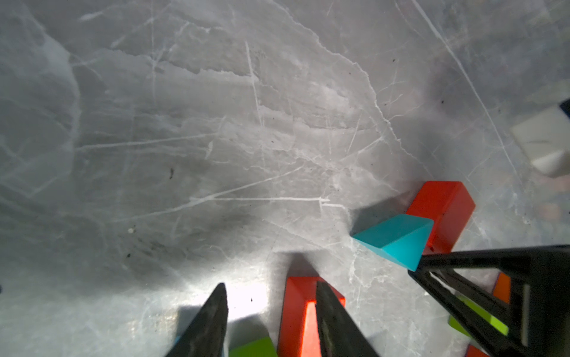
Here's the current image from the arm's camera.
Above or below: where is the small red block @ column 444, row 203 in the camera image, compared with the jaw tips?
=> above
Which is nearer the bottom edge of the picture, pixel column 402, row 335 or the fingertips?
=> pixel column 402, row 335
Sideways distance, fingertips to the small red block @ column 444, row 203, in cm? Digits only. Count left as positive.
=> -13
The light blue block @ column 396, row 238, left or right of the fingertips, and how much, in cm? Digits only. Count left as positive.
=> -8
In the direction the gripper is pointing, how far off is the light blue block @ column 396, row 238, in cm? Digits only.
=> 5
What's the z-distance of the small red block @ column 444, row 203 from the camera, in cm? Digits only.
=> 16
